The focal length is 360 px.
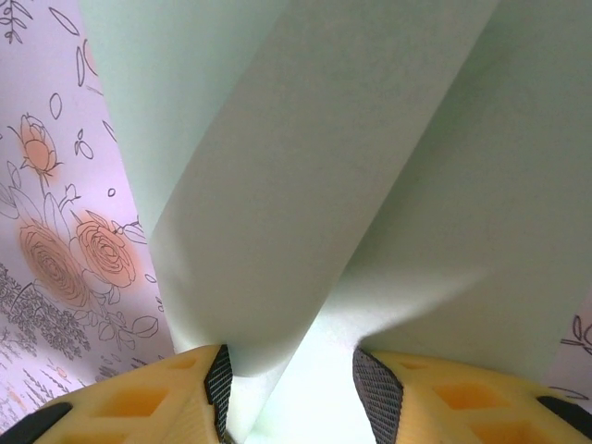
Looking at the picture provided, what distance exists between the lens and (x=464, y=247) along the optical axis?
0.215 ft

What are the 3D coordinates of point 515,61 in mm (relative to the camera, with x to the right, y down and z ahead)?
(31, -23, 50)

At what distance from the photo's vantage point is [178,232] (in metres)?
0.094

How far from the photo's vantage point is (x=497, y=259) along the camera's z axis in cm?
6.4

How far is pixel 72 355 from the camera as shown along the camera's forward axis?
0.592ft

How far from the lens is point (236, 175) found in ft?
0.256

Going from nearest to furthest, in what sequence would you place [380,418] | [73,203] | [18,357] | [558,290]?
[558,290], [380,418], [73,203], [18,357]

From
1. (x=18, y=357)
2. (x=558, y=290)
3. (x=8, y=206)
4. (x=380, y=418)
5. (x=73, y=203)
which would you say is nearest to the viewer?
(x=558, y=290)

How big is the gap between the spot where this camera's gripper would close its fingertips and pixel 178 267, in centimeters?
4.2

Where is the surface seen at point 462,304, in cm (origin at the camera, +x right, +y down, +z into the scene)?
(3.2, 1.6, 7.1)

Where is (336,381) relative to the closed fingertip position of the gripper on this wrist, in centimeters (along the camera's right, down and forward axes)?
(0.9, 0.8, 0.5)

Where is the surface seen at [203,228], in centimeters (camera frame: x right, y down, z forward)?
(-2.3, 0.2, 8.9)

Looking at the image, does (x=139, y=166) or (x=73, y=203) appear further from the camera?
(x=73, y=203)

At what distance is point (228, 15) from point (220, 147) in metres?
0.025

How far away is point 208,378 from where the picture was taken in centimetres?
7.4

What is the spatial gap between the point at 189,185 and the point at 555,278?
77mm

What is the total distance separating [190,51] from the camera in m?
0.071

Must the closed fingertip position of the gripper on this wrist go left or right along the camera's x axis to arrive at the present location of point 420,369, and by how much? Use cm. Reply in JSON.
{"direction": "right", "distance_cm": 2.4}

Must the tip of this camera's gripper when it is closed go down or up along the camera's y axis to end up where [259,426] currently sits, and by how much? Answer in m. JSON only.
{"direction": "down", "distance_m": 0.038}

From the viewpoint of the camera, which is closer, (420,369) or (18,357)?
(420,369)

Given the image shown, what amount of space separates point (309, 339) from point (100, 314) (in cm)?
9.8

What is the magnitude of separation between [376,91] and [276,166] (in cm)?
2.5

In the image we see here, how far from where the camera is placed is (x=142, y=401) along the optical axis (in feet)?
0.230

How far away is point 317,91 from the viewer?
6.2 cm

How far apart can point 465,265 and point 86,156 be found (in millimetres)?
103

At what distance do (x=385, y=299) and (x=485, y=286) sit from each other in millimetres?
20

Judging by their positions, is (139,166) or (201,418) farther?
(139,166)
